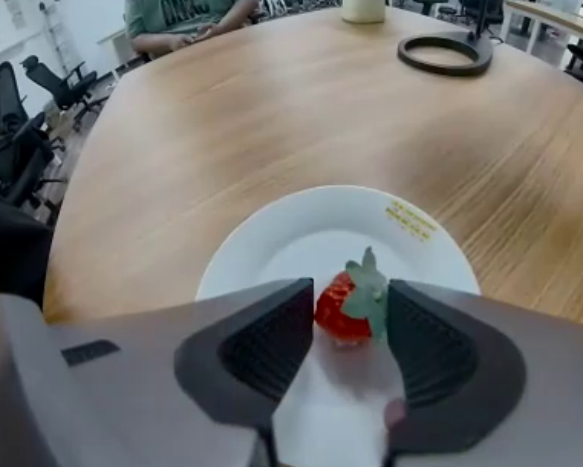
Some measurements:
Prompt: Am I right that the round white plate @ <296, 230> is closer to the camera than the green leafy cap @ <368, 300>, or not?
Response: No

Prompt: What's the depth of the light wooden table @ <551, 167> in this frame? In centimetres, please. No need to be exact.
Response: It's 12 centimetres away.

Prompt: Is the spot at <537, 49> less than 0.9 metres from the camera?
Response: No

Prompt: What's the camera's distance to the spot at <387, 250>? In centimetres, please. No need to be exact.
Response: Somewhere near 13 centimetres.

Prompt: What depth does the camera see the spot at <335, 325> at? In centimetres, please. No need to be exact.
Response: 11 centimetres, roughly.

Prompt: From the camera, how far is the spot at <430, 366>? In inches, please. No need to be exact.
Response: About 3 inches from the camera.

